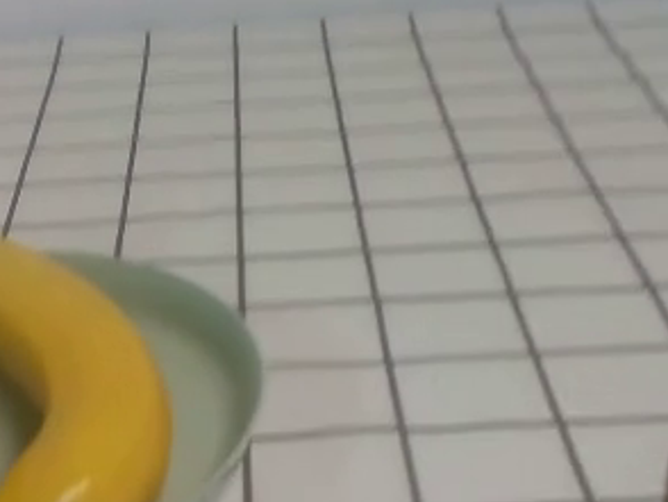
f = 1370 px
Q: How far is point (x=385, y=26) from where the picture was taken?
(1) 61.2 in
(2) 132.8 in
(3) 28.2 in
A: 3
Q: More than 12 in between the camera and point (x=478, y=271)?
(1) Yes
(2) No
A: 1
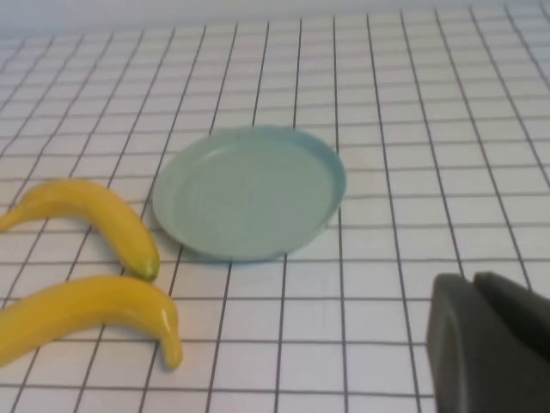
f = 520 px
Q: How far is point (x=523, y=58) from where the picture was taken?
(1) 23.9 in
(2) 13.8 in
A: 1
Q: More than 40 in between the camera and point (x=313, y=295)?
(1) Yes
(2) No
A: 2
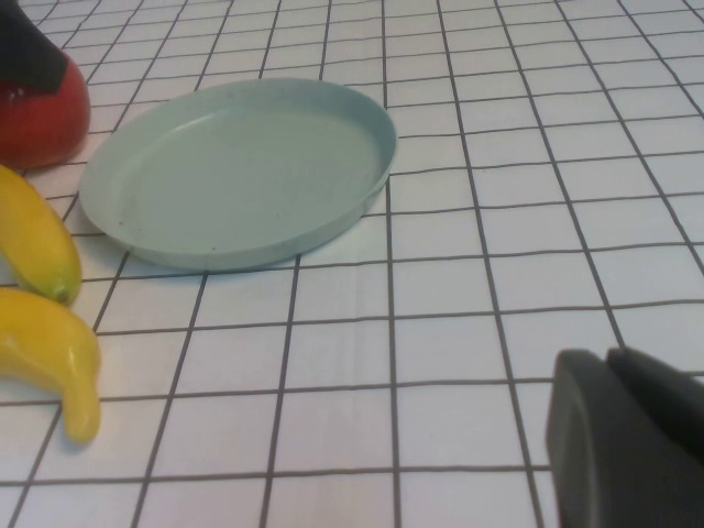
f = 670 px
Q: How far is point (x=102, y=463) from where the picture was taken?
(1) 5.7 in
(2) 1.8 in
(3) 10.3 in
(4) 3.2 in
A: 3
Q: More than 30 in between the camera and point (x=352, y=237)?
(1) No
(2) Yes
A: 1
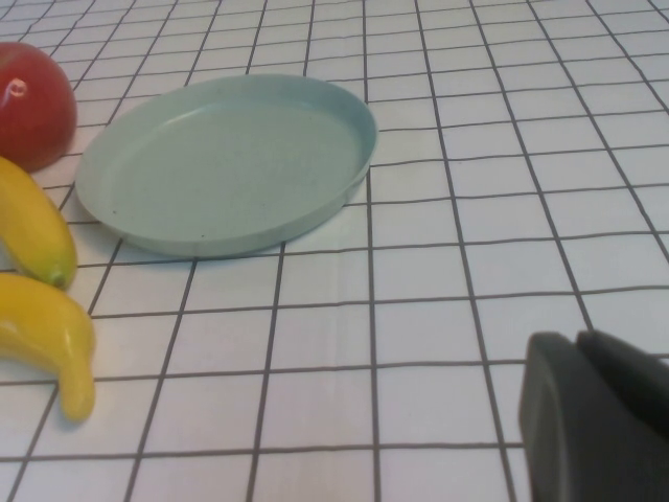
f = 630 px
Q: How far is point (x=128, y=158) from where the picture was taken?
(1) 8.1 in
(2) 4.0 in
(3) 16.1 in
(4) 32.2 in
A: 3
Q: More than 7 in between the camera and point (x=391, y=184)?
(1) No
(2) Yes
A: 2
